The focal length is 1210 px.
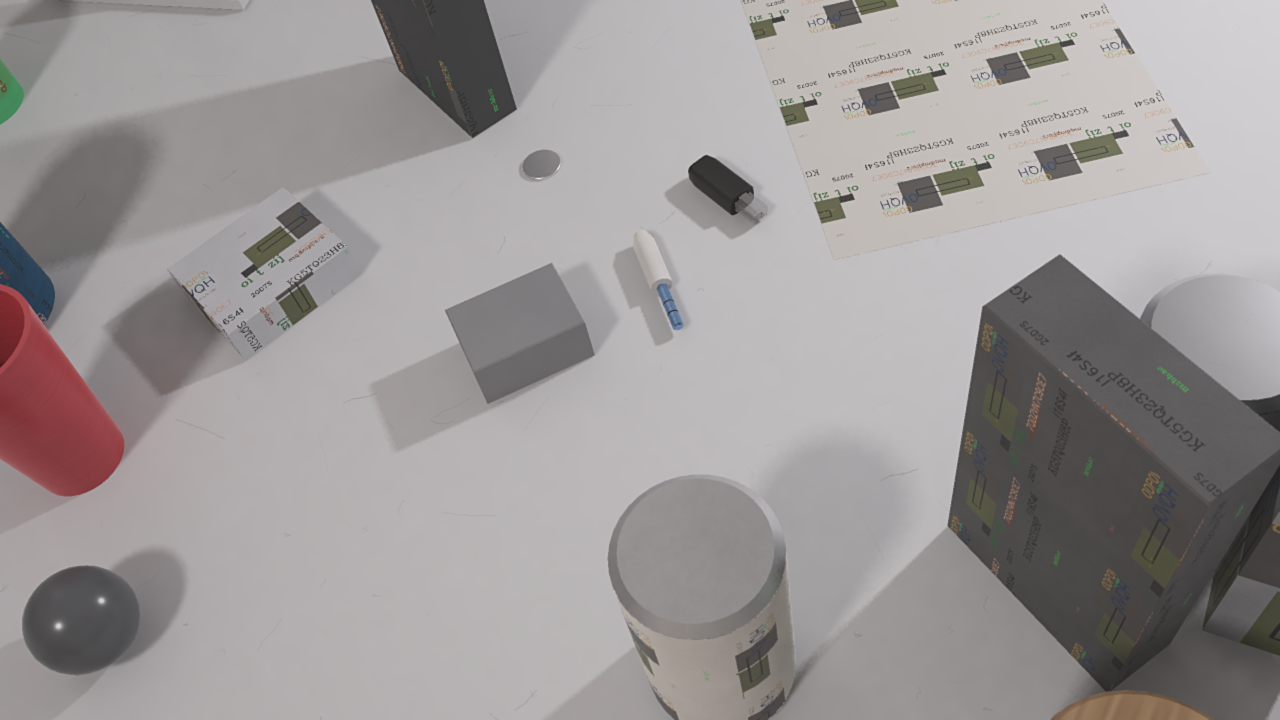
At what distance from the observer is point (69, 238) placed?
2.467ft

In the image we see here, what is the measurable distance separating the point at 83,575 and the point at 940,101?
52.7 centimetres

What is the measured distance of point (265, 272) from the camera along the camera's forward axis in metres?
0.68

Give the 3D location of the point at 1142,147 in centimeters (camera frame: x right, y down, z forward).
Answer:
(28.0, -11.9, 67.4)

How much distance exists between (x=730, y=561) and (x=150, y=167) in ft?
1.72

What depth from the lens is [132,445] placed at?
0.66m

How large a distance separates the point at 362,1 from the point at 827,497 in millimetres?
500

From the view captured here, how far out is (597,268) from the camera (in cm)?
68.0

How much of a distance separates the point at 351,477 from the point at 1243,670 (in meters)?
0.43

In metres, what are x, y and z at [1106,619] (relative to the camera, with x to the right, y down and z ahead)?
(0.183, 0.102, 0.473)

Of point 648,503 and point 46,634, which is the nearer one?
point 648,503

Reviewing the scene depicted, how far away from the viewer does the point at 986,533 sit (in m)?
0.53

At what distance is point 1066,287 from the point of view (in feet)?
1.38

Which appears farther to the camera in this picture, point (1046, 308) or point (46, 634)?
point (46, 634)

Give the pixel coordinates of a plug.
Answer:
[726,188]

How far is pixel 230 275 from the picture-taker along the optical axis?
680mm

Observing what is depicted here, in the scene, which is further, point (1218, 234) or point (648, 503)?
point (1218, 234)

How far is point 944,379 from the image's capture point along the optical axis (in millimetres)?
608
